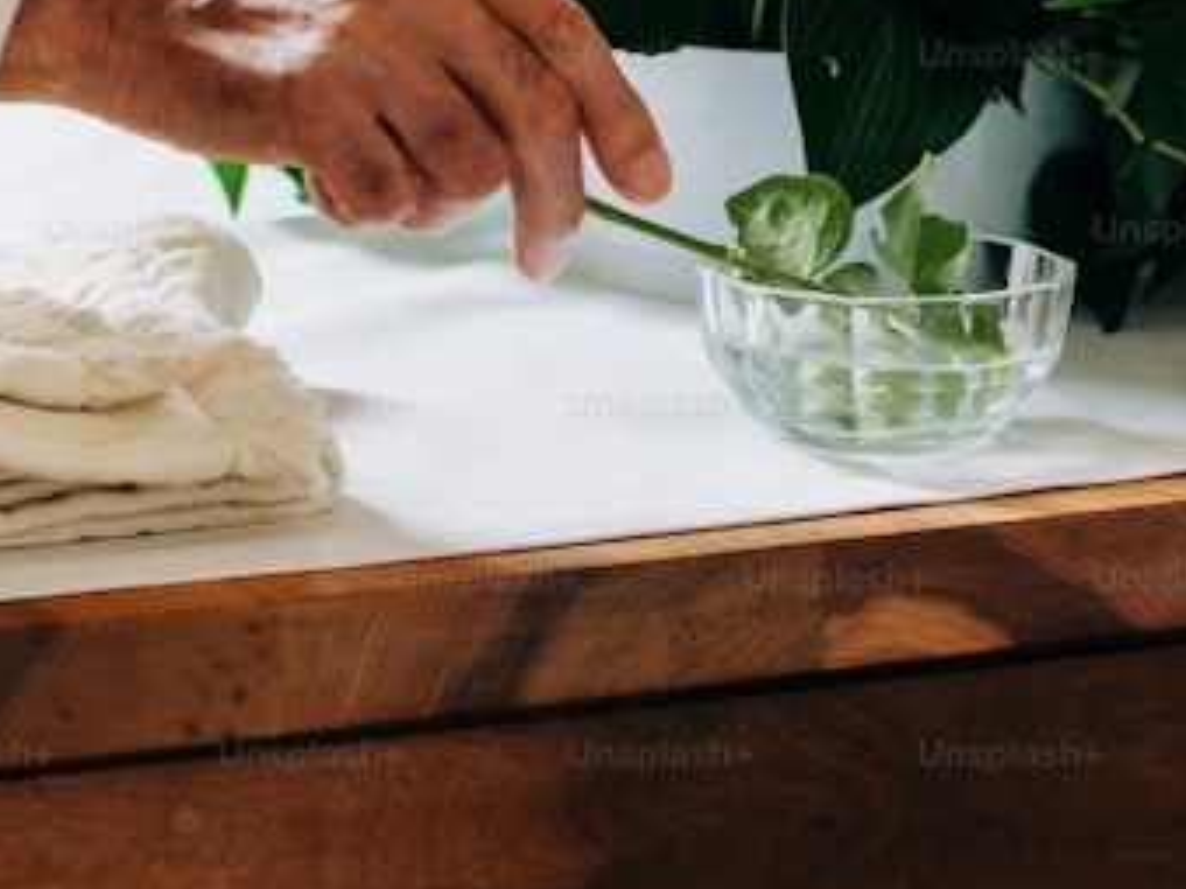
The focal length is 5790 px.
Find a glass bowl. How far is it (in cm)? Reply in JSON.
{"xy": [893, 351], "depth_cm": 158.7}
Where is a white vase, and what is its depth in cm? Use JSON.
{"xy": [764, 141], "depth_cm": 173.5}
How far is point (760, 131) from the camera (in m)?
1.732
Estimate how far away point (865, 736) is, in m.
1.540
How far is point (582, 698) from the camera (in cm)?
150.6
